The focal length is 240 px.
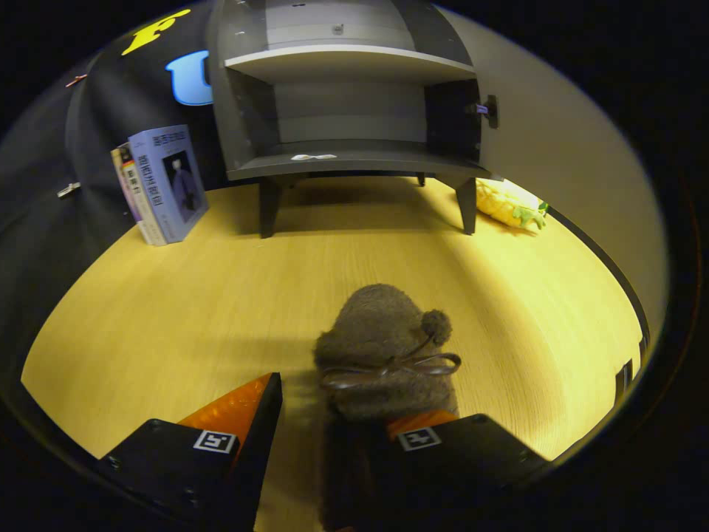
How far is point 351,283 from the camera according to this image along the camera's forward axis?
0.262 meters

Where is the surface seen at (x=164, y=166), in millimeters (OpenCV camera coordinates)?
(-304, -199, 276)

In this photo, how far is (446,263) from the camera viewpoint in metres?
0.295

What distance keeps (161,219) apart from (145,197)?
55mm

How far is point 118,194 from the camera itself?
1.581 feet

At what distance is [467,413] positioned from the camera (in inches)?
5.28

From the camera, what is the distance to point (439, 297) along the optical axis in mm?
244

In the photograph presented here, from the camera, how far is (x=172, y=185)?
0.309 metres

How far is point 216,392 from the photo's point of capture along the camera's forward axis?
0.146 meters

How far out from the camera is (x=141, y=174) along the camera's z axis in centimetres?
24.4

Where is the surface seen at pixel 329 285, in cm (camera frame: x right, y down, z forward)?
(-2.6, 2.4, 25.9)

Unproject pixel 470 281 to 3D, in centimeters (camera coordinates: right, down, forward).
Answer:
(14.0, 1.9, 26.5)

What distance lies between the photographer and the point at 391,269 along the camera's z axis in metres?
0.283

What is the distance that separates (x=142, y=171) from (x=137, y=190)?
0.137ft
